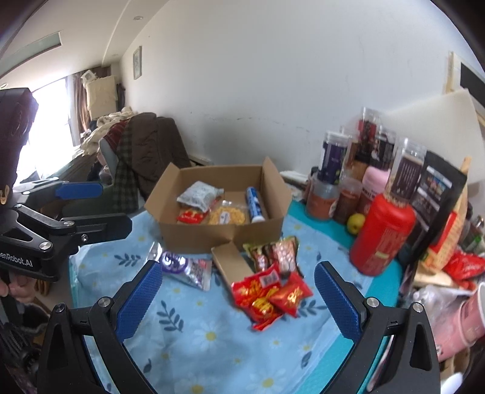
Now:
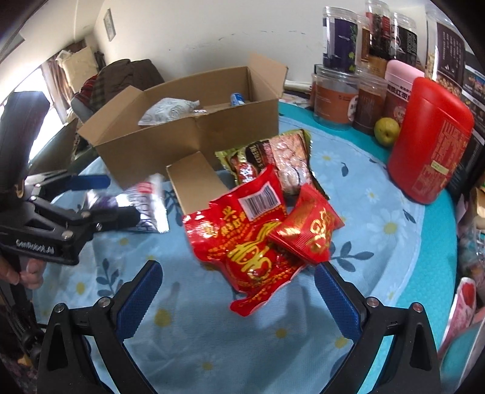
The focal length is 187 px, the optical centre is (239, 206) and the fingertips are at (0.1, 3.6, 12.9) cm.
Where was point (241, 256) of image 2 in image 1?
[259, 304]
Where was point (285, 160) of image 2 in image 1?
[283, 256]
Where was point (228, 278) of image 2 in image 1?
[250, 315]
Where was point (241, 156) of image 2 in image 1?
[259, 251]
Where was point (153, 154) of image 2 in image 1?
[202, 238]
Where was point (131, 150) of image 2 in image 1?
[187, 233]
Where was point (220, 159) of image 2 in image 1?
[245, 249]
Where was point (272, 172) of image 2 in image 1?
[276, 264]
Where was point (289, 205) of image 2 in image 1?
[283, 279]
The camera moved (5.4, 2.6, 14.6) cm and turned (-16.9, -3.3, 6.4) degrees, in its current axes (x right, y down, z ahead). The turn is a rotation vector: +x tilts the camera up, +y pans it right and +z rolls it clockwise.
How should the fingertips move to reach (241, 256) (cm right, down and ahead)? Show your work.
Same point in image 1: (259, 304)
Lens distortion: too large to triangulate
Depth ≈ 12.6 cm
Right of the camera = (x − centre x) × depth / focal length = (241 − 239) × 12.6 / 187 = 0.1 cm
Down from the camera = (y − centre y) × depth / focal length = (256 − 206) × 12.6 / 187 = 3.4 cm
Offset = (right, down, depth) − fingertips = (0.1, 3.4, 12.6) − (0.1, 3.6, 12.9) = (0.0, -0.2, -0.3) cm
Between the fingers? yes
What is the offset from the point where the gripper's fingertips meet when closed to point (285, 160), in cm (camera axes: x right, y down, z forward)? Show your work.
Same point in image 1: (283, 256)
Lens distortion: too large to triangulate
Depth ≈ 16.1 cm
Right of the camera ≈ 4.2 cm
Down from the camera ≈ -4.1 cm
Offset = (right, down, depth) − fingertips = (4.2, -4.1, 16.1) − (0.1, 3.6, 12.9) = (4.1, -7.7, 3.2) cm
Between the fingers? no
